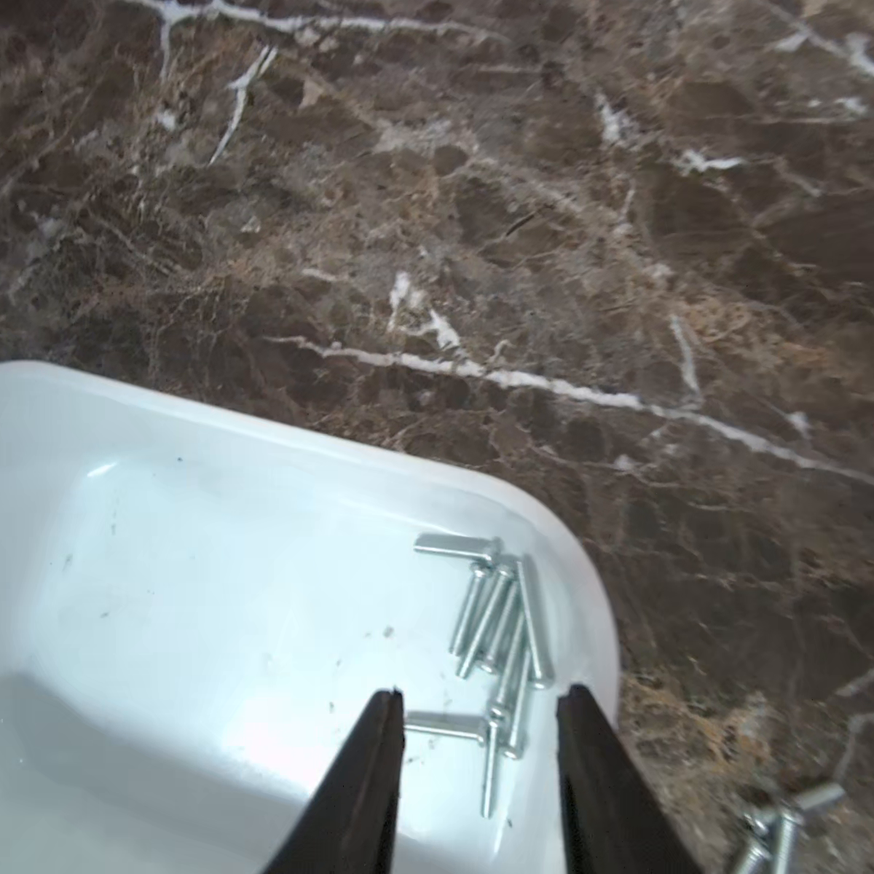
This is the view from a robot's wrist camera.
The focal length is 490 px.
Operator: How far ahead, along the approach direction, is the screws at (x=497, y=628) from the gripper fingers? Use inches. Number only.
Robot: 3.1
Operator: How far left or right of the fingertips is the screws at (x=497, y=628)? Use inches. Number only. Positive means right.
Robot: +0.3
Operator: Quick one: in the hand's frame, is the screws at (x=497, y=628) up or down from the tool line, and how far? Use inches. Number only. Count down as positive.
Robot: +2.4
